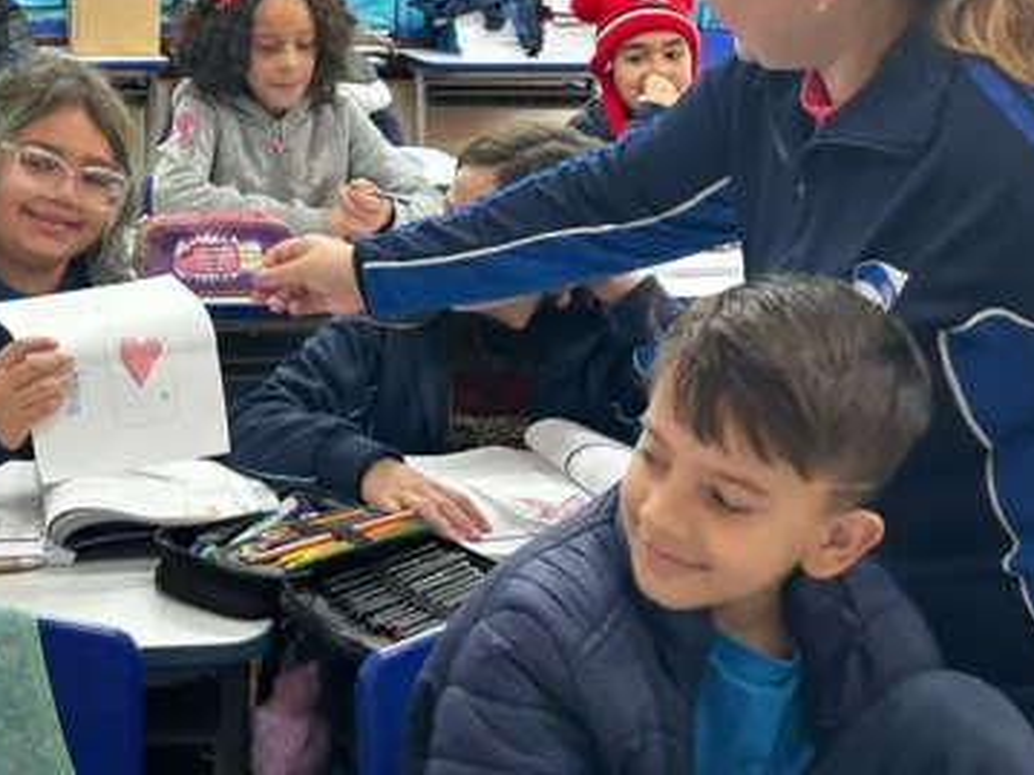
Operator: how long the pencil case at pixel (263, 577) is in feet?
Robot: 0.8
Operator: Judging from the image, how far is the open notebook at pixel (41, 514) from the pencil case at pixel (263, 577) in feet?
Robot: 1.1
